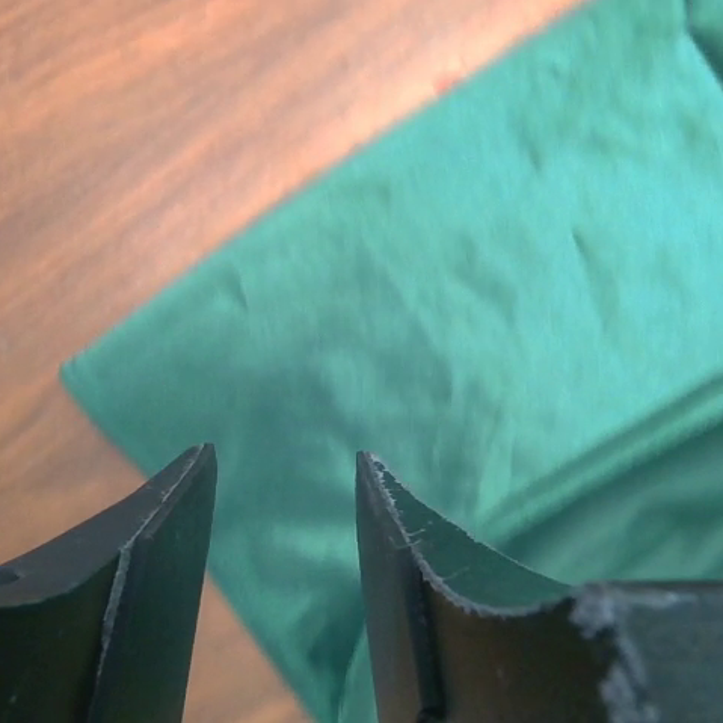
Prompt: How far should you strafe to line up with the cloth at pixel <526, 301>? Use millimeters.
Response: right 85 mm

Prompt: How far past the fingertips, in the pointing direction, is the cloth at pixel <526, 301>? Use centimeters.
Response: about 7.9 cm

